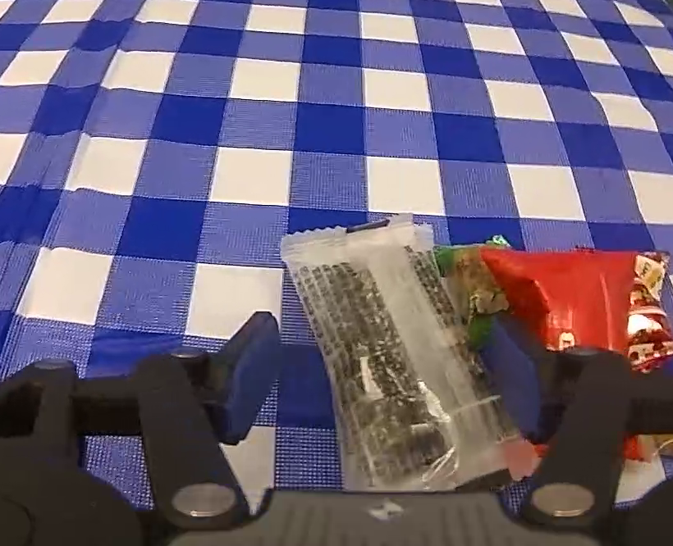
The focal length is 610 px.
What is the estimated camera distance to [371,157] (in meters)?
0.23

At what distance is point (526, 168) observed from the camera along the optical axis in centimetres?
23.7

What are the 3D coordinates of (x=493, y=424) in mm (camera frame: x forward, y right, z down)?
(148, 39, 39)

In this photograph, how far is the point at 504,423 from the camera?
149mm

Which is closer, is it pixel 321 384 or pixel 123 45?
pixel 321 384

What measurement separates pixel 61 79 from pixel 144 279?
0.389 ft

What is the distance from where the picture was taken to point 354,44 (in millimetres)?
279

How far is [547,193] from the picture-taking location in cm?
22.9

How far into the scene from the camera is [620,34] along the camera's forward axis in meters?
0.32

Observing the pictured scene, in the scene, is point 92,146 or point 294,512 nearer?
point 294,512

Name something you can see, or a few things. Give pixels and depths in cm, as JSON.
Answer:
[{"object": "green packet", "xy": [467, 281], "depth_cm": 17.2}, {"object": "small red-wrapped candy", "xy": [647, 322], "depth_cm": 17.6}, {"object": "red packet", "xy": [574, 298], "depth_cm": 15.7}]

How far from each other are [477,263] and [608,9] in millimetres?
262

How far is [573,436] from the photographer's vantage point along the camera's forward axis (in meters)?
0.08

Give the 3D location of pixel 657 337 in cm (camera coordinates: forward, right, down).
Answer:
(17.4, 10.0, 2.3)

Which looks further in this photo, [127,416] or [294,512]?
[127,416]

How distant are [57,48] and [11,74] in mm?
27

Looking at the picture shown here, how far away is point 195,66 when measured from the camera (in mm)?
257

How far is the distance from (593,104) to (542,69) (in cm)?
3.3
